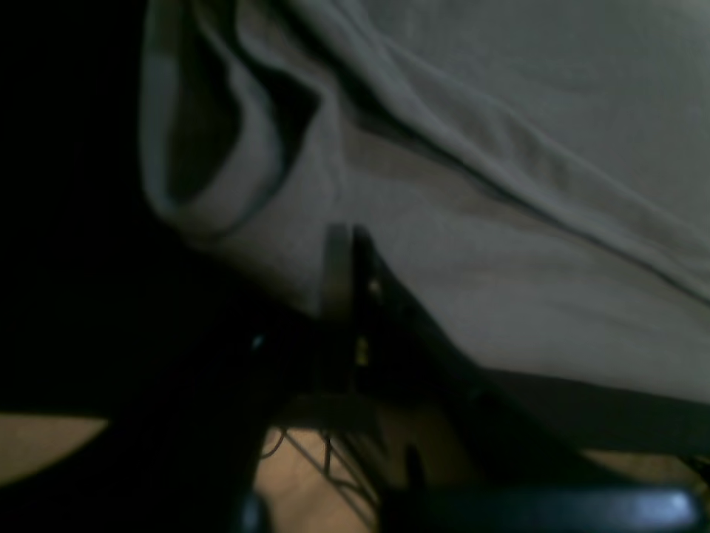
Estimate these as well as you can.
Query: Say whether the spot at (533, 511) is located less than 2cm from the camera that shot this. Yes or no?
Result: no
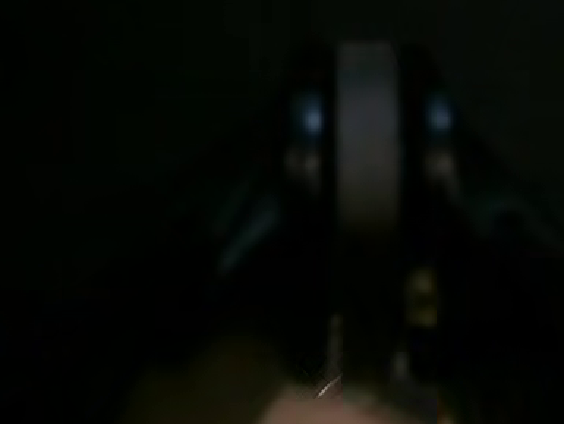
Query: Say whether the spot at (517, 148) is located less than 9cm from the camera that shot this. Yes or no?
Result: no
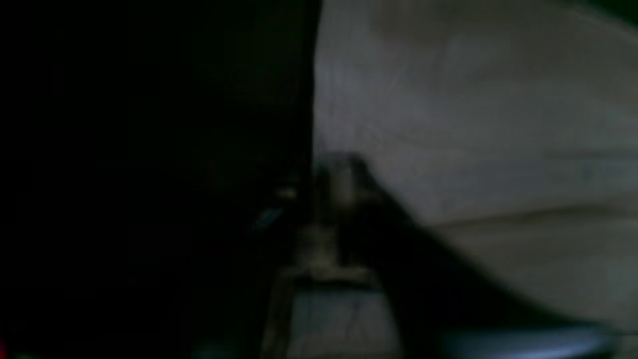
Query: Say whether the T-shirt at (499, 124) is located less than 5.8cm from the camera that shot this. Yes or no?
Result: no
